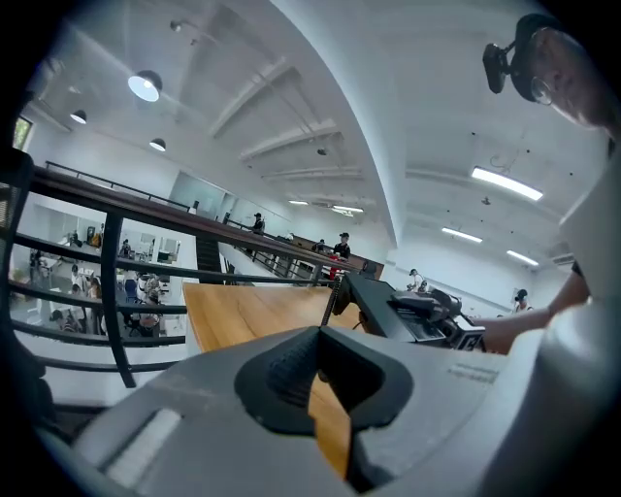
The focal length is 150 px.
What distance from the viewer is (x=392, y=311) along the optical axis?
0.209 m

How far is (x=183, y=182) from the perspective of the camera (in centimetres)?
466.5

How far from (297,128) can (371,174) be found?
8.880 feet

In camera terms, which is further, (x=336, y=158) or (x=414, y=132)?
(x=336, y=158)

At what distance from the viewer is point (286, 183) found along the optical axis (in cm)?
637.9

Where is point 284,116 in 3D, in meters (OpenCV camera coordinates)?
(-0.659, -3.143, 2.708)

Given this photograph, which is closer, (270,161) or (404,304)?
(404,304)

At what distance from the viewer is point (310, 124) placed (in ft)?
9.084

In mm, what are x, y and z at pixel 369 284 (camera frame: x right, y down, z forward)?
(119, 73, 294)

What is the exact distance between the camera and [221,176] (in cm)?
537.9

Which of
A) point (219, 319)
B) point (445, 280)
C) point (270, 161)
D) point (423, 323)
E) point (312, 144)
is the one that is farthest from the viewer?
point (270, 161)

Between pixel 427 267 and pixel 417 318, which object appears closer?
pixel 417 318

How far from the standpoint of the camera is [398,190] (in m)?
2.794

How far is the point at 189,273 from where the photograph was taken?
52.8 cm

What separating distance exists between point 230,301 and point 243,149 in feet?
20.901

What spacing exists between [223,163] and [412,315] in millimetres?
7389

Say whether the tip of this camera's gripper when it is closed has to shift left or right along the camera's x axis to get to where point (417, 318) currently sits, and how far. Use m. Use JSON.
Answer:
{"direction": "right", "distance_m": 0.167}

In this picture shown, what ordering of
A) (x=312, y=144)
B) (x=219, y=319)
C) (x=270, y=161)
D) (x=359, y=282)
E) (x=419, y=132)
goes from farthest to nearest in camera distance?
1. (x=270, y=161)
2. (x=312, y=144)
3. (x=419, y=132)
4. (x=219, y=319)
5. (x=359, y=282)

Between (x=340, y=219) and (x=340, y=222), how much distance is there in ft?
0.457

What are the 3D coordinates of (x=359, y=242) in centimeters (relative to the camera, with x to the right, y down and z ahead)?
(192.7, -34.0, 588.9)

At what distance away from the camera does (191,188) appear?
5031 mm

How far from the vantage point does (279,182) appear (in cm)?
642.6

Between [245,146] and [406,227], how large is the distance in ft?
22.479

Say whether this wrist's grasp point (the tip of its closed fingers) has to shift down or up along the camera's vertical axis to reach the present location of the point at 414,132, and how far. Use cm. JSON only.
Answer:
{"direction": "up", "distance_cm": 222.4}

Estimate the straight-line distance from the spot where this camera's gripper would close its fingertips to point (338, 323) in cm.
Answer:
55.2

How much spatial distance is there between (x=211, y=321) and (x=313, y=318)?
0.378 meters

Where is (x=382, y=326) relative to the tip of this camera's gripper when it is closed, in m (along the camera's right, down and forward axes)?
(0.084, 0.048, 0.060)
